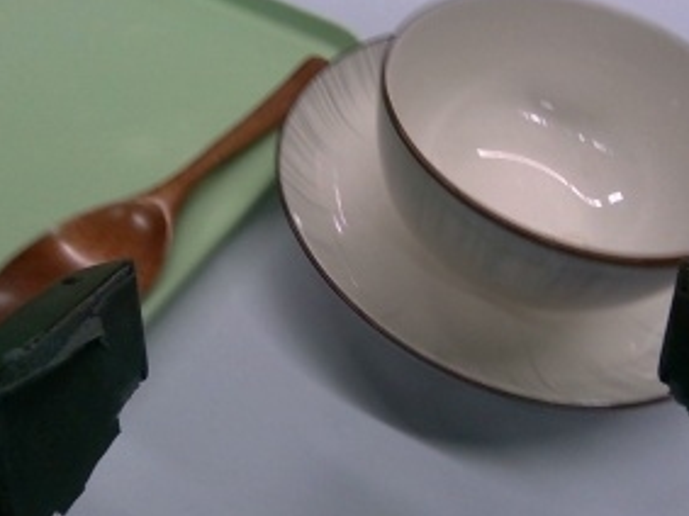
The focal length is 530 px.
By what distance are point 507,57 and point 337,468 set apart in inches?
5.98

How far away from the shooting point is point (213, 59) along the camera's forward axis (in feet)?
0.851

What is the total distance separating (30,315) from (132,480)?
105 mm

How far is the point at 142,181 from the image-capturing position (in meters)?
0.211

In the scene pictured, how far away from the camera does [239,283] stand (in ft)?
0.636

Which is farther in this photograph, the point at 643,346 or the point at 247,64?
the point at 247,64

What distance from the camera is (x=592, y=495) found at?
163 millimetres

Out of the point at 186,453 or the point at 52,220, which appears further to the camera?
the point at 52,220

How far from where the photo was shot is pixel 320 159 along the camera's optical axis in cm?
20.9

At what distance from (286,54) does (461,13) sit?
0.115 m

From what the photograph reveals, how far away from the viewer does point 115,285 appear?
8.0cm

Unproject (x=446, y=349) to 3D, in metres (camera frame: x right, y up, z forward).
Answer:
(0.032, -0.028, 0.165)

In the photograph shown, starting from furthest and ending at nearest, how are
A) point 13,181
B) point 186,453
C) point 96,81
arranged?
point 96,81 → point 13,181 → point 186,453

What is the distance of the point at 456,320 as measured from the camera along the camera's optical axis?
0.181 metres

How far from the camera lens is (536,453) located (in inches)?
6.65

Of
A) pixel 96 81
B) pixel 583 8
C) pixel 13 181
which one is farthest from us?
pixel 96 81

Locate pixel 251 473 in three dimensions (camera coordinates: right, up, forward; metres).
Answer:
(-0.027, -0.064, 0.158)

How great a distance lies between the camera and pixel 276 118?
0.232 m

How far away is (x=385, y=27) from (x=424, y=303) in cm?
18.2

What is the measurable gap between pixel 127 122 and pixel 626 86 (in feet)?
0.653

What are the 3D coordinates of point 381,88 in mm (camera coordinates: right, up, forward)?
(10, 47, 147)

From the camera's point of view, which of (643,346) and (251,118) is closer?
(643,346)

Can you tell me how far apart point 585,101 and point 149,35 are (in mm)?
209
